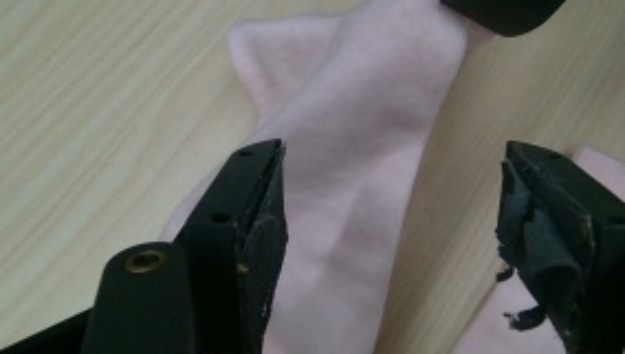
I'd like the distance from the camera to the small pink sock seen at (x=359, y=130). Use centimetres. 11.3 centimeters
Depth of the point at (x=320, y=249) from the viewer, in centimetres? 12.0 centimeters
Need depth of the point at (x=322, y=1) from the camera. Use centimetres. 20.0 centimeters
Where along the depth axis is the point at (x=337, y=152), counting from the camera, in centimetres? 11.2 centimeters
closer one? the point at (x=218, y=344) / the point at (x=355, y=126) the point at (x=218, y=344)
Determine whether the point at (x=238, y=203) is located at a distance greater than 4 centimeters from the camera. (yes/no) yes
What's the distance between the small pink sock seen at (x=359, y=130) and the point at (x=16, y=207), in centimetres? 13.8 centimeters
How far away from the viewer does the point at (x=16, y=207) sit, in centimetres? 18.1 centimeters
